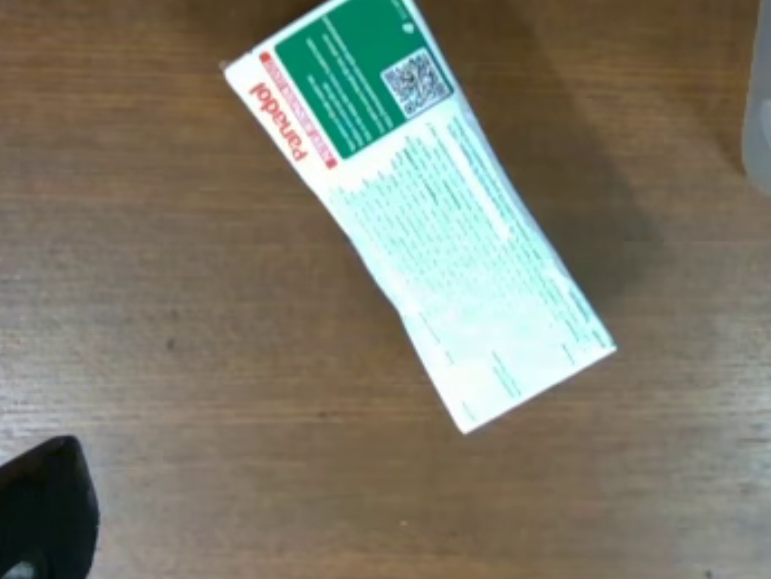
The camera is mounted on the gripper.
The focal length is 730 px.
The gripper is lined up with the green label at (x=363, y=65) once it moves 0.022 meters to the left and 0.026 meters up.
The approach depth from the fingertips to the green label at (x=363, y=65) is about 0.111 meters.
